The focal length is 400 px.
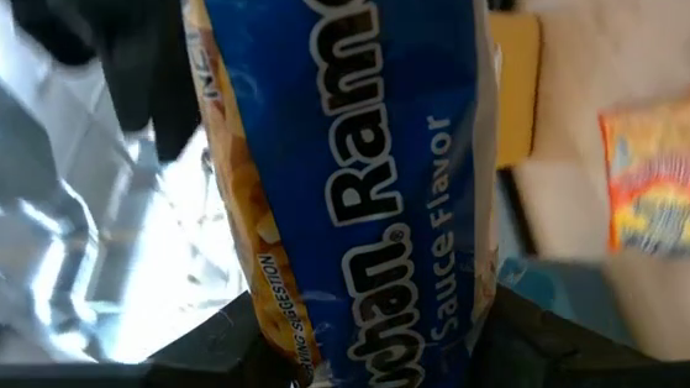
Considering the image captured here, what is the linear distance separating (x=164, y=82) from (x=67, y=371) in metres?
0.20

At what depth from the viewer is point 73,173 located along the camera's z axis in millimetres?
2278

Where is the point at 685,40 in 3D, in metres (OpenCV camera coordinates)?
(0.223, -0.100, 0.267)

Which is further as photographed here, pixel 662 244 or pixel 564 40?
pixel 564 40

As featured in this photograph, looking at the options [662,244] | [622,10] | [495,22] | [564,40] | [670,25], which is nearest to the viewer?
[662,244]

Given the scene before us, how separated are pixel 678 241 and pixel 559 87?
9.95 inches

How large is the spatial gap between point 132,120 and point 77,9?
0.209 ft

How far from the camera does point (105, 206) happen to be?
2.42 m

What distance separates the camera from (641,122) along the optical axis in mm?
271

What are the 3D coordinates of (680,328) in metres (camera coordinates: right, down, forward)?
(0.243, 0.097, 0.286)

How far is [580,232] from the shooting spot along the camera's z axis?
42.0 centimetres

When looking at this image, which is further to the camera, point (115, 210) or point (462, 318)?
point (115, 210)

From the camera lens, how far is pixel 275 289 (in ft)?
0.21

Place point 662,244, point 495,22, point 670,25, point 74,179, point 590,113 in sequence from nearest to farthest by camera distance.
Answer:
point 662,244 → point 670,25 → point 590,113 → point 495,22 → point 74,179

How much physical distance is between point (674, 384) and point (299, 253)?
0.05 m

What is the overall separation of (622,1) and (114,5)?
36.6cm

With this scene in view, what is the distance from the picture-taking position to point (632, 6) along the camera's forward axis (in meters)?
0.32

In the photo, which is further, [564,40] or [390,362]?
[564,40]

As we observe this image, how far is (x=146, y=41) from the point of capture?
0.654ft

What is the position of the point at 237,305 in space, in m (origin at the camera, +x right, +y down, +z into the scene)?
(-0.020, 0.021, 0.074)

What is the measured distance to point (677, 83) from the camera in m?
0.28

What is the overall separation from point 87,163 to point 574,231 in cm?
258.7

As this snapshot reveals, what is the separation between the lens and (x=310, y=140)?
0.181ft
